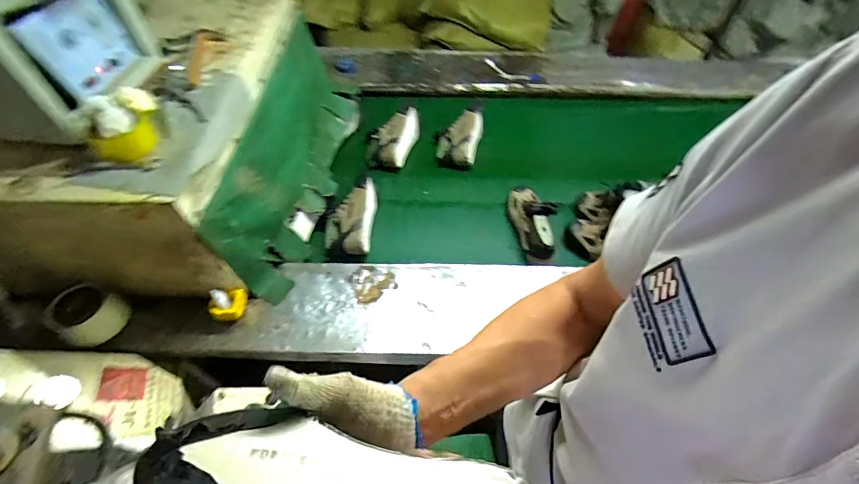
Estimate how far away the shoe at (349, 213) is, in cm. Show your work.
Edges: (366, 175), (351, 255)
Actual span across the view ≈ 22.1 cm
Span in the image = √((366 - 351)² + (255 - 175)²) = 81 px
Focal length ≈ 400 px
Distance = focal length · actual span / span in the image = 400 · 22.1 / 81 = 109.1 cm
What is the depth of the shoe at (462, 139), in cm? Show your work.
Edges: (465, 109), (465, 171)
Actual span across the view ≈ 20.0 cm
Span in the image = 171 - 109 = 62 px
Distance = focal length · actual span / span in the image = 400 · 20.0 / 62 = 129.0 cm
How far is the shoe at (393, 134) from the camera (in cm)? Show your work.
Edges: (410, 106), (378, 168)
Actual span across the view ≈ 23.1 cm
Span in the image = √((410 - 378)² + (168 - 106)²) = 70 px
Distance = focal length · actual span / span in the image = 400 · 23.1 / 70 = 132.0 cm
